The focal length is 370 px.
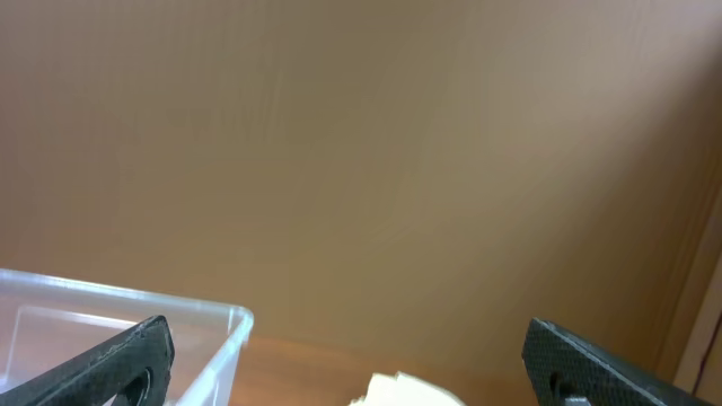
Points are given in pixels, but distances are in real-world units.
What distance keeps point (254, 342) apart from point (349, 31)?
540mm

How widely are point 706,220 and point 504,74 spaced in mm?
403

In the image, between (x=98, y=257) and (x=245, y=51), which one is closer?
(x=245, y=51)

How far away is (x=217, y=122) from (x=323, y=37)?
0.219m

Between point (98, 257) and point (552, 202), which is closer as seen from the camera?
point (552, 202)

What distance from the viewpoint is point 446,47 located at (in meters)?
0.561

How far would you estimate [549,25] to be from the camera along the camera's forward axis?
1.796 feet

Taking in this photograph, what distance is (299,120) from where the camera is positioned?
590 mm

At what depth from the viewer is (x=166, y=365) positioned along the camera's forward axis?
9.1 centimetres

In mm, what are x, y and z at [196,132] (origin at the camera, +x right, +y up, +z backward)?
(-266, 114, -602)

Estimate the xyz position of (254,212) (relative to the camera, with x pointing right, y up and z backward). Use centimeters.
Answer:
(-17.4, -1.8, -61.7)

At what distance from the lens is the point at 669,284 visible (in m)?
0.601

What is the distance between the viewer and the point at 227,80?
587 mm

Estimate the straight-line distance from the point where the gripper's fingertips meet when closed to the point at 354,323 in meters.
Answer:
0.572

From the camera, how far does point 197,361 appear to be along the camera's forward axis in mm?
447

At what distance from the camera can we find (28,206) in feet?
2.096

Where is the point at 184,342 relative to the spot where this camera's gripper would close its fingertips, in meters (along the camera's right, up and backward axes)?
(-0.212, -0.137, -0.350)

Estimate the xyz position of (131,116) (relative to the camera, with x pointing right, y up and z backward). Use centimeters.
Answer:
(-37.7, 14.2, -60.5)

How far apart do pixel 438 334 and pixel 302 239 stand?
0.287 meters

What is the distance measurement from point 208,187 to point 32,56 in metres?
0.357

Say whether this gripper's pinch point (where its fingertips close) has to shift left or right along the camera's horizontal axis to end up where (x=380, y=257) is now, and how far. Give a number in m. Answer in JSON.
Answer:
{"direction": "right", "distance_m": 0.039}

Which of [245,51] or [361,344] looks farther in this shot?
[361,344]

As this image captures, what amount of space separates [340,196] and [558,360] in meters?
0.532

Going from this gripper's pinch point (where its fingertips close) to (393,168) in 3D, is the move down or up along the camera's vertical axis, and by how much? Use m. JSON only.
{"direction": "up", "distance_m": 0.088}

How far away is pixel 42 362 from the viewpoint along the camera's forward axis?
0.454 meters
